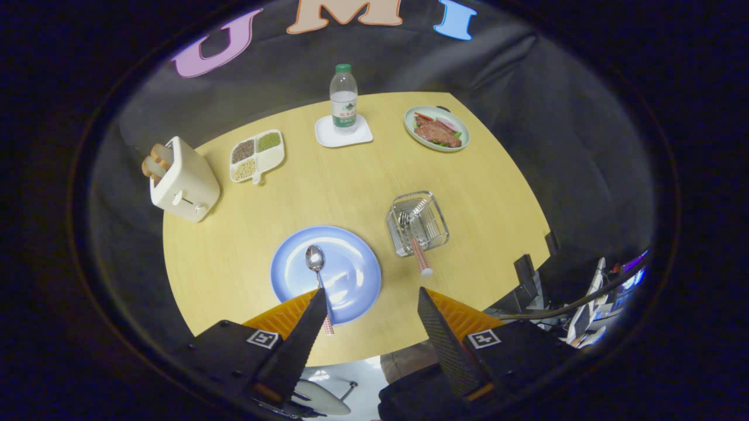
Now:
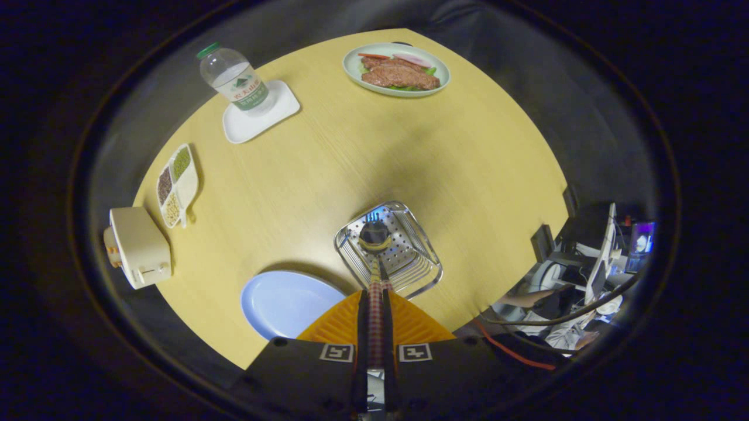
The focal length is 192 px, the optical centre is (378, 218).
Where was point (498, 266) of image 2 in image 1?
[485, 276]
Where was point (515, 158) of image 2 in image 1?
[506, 202]
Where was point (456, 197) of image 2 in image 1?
[459, 218]
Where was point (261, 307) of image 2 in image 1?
[288, 264]
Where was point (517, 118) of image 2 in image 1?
[514, 175]
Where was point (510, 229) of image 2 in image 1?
[496, 249]
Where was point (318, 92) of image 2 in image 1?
[385, 134]
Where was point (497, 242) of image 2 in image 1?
[485, 256]
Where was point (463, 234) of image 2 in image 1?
[461, 243]
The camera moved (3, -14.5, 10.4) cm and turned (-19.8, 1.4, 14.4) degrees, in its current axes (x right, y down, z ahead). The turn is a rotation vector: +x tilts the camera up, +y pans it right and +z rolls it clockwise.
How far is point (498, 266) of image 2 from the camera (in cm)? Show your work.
Same point in image 1: (485, 276)
Lens distortion: too large to triangulate
Depth ≈ 28.8 cm
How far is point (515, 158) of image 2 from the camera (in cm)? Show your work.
Same point in image 1: (506, 202)
Lens distortion: too large to triangulate
Depth ≈ 28.6 cm
